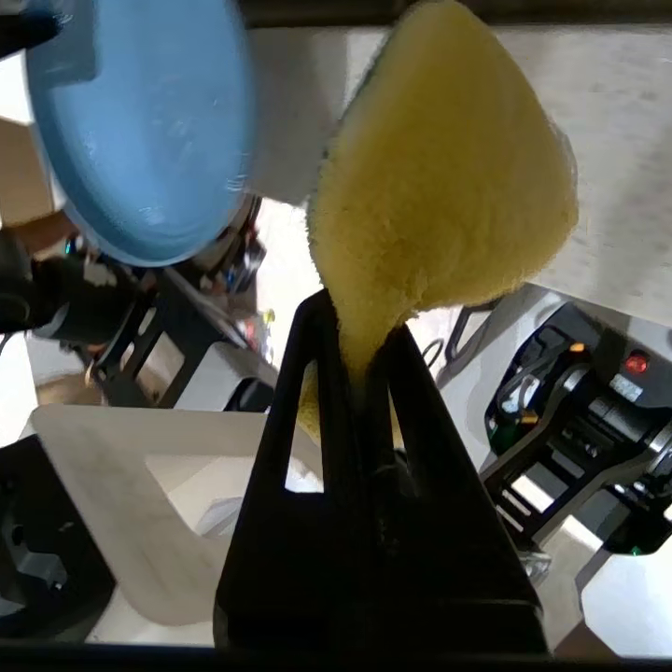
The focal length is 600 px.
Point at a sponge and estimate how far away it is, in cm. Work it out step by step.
Pixel: (446, 177)
Edge pixels: (309, 242), (539, 101)
Size in the image = √((539 − 309)² + (242 − 101)²) = 270 px
Actual size ≈ 5.1 cm
Depth = focal length × actual size / size in the image = 600 × 5.1 / 270 = 11.3 cm
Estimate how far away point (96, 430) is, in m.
0.31
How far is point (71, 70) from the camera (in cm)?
40.3
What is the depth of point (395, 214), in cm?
10.4
